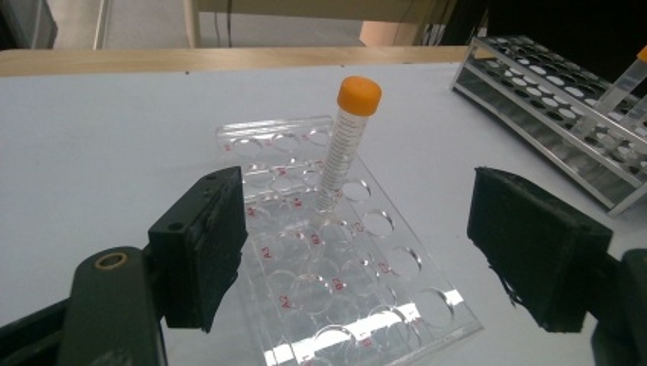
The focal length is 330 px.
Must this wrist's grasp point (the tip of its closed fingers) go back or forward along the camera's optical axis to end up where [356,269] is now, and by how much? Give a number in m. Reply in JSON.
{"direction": "forward", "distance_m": 0.041}

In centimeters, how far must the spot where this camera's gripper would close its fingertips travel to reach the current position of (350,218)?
6.3

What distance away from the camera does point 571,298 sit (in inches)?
2.77

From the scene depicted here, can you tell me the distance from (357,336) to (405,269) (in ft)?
0.14

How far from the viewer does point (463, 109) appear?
42.6 centimetres

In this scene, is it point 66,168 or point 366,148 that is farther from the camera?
point 366,148

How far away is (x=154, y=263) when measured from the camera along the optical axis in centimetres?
6.7

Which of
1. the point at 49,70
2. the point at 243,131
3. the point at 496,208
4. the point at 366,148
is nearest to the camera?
the point at 496,208

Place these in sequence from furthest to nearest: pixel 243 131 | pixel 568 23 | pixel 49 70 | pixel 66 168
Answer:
pixel 568 23 → pixel 49 70 → pixel 66 168 → pixel 243 131

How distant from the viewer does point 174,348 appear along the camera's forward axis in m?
0.18

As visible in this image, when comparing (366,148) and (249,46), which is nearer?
(366,148)

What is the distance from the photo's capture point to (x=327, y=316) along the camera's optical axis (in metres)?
0.13

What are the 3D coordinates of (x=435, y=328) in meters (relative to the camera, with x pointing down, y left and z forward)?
(0.061, -0.047, 0.139)

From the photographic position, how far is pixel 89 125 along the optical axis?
11.12 inches

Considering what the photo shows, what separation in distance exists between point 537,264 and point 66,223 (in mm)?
259

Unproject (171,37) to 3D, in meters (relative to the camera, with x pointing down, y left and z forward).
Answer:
(-0.839, 0.871, 1.890)

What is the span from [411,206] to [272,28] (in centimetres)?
223.7

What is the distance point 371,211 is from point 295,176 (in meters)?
0.05

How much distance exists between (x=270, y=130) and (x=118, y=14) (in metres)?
2.36

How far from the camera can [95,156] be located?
0.854ft

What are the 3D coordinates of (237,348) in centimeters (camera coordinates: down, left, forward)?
(9.1, 4.7, 18.1)

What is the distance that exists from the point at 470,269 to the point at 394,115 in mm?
200

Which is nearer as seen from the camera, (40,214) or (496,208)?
(496,208)

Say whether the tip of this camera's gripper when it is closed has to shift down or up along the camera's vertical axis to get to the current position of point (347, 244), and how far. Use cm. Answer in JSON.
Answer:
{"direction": "down", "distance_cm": 2.8}

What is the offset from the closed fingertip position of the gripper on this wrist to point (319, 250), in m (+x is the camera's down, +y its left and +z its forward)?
(0.030, 0.012, 0.044)

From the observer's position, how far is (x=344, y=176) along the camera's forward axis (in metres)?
0.19

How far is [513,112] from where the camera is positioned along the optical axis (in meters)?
0.40
